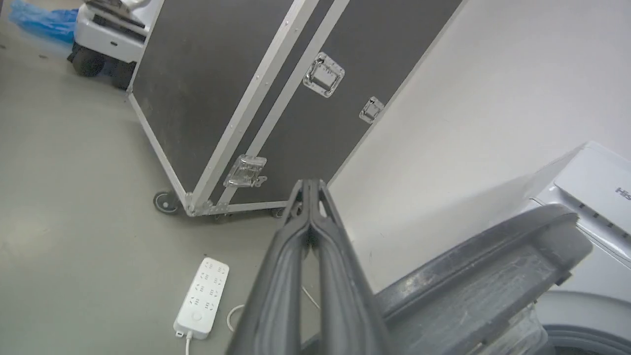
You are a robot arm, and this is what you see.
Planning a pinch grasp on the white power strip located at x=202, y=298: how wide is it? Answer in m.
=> 0.094 m
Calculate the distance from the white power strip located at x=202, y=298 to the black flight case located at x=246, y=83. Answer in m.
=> 0.624 m
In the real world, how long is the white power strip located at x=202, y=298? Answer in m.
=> 0.233 m
